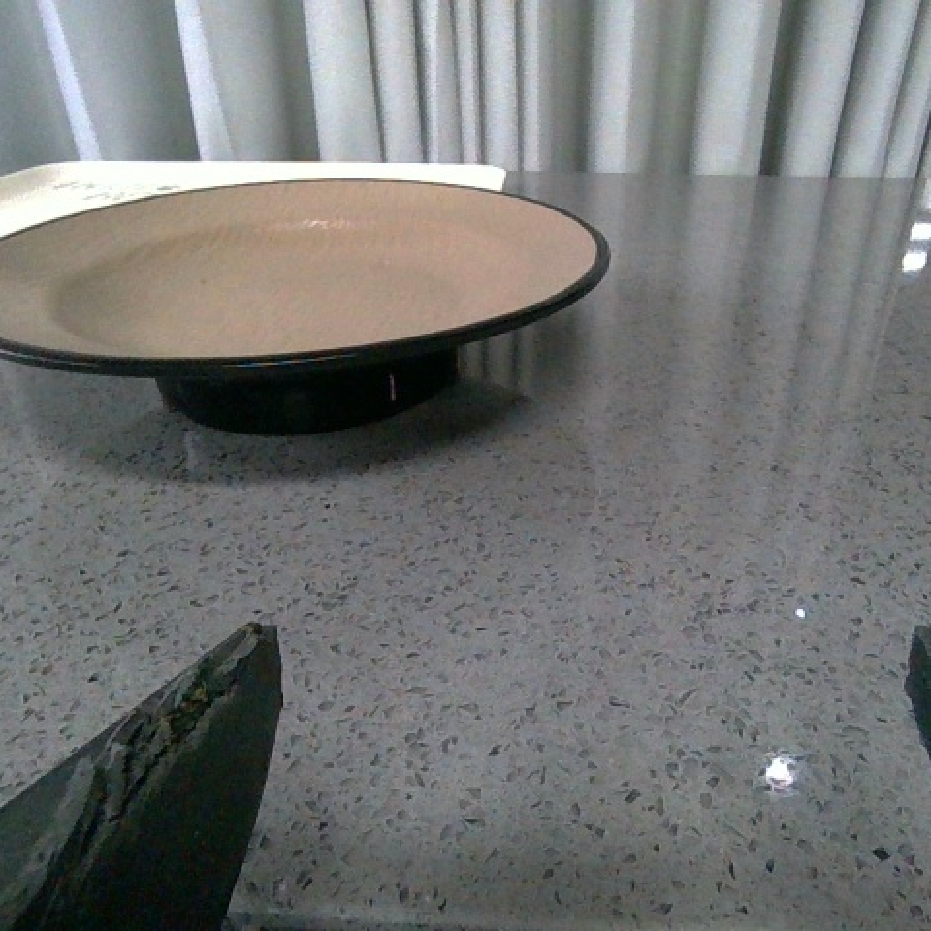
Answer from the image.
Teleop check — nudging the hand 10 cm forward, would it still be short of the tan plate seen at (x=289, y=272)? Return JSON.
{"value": true}
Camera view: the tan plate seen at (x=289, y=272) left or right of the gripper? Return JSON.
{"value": "left"}
